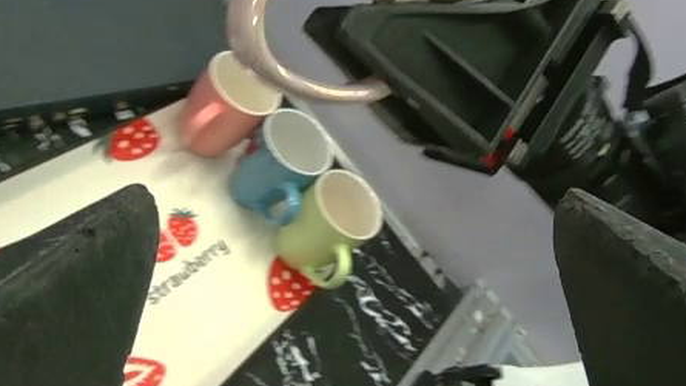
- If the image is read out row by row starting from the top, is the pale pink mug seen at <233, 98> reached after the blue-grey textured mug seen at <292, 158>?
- no
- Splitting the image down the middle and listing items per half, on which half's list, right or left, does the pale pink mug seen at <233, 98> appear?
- left
